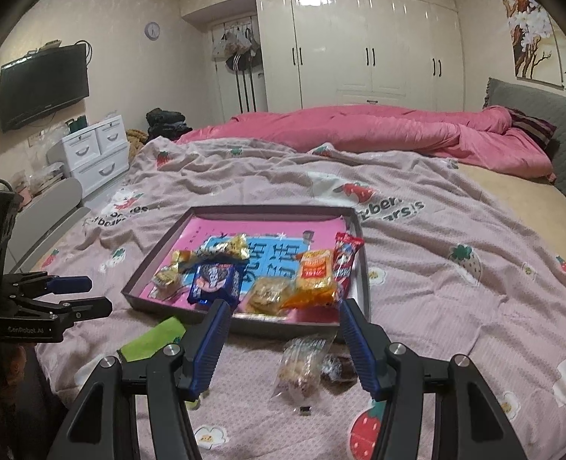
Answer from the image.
Determine whether the surface at x=310, y=435 or the pink quilt at x=365, y=134 is closer to the camera. the surface at x=310, y=435
What is the distance between the camera and the surface at x=168, y=68? 1965 millimeters
Which one's nearer, the surface at x=459, y=199 or the surface at x=288, y=315? the surface at x=288, y=315
Report the depth value at the surface at x=143, y=81. 1662 millimeters
